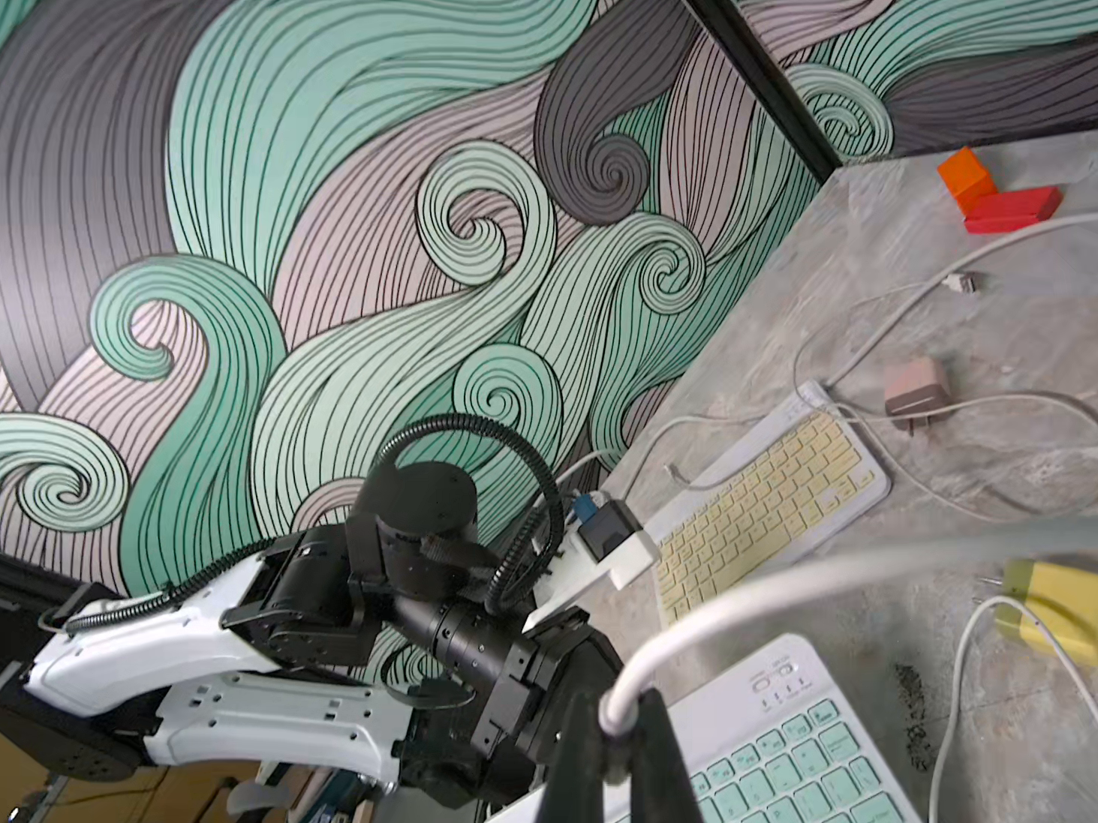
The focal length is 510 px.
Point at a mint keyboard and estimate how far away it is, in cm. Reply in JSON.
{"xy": [799, 807], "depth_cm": 25.7}
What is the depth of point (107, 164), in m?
0.530
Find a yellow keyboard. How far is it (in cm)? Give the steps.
Location: (809, 482)
Edge pixels: (656, 585), (855, 434)
Size in the image = √((855 - 656)² + (585 - 434)²) = 250 px
Physical size ≈ 24.0 cm
Distance from the camera = focal length × physical size / size in the image = 510 × 24.0 / 250 = 49.0 cm
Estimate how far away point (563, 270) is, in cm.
69.6
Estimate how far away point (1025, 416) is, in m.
0.339
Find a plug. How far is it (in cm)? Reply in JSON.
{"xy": [1074, 598], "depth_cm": 25.6}
